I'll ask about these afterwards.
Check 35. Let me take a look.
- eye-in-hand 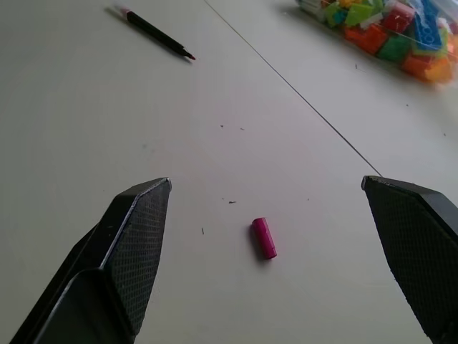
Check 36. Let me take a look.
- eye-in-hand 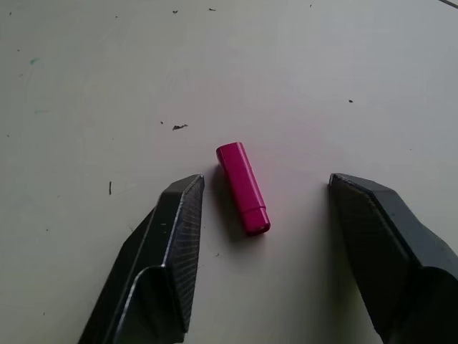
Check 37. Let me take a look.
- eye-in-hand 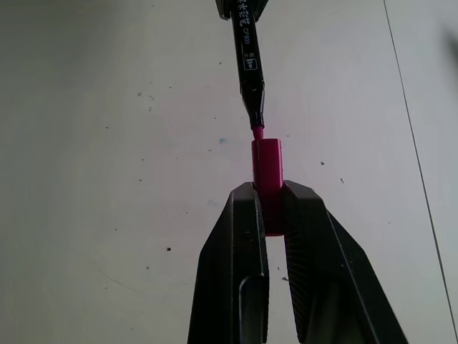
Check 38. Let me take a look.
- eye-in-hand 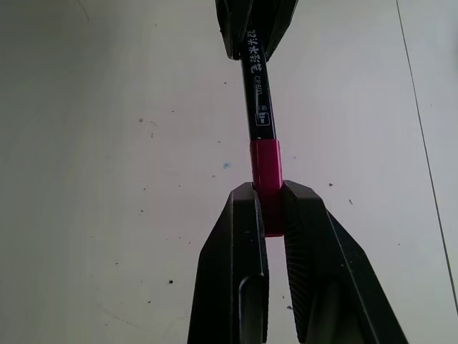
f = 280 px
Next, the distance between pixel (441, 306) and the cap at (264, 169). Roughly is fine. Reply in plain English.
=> 23 centimeters or so.
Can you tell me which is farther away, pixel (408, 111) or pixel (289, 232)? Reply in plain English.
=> Pixel (408, 111) is farther.
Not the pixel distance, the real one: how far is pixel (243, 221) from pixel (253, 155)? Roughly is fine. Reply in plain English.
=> About 3 centimeters, straight-line.
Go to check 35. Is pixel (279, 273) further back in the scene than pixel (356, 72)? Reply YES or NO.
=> NO
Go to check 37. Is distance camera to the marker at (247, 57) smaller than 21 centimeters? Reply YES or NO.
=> YES
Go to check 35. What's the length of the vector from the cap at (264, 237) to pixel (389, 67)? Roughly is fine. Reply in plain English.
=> Roughly 42 centimeters in a straight line.
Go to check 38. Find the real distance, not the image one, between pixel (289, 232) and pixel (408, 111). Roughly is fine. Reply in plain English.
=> Estimated: 25 centimeters.
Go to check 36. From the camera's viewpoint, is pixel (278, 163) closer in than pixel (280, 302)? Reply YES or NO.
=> NO
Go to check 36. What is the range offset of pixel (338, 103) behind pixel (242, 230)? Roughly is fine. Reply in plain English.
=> Close to 2 centimeters.
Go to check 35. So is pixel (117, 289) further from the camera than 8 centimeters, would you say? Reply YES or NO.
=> NO
